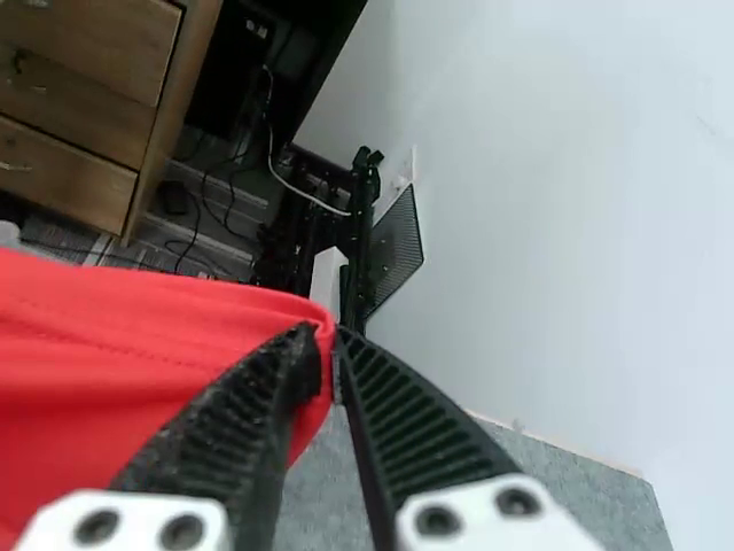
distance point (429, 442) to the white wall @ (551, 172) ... 0.71 metres
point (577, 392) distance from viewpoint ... 0.59 metres
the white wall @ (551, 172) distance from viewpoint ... 0.73 metres
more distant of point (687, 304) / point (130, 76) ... point (130, 76)
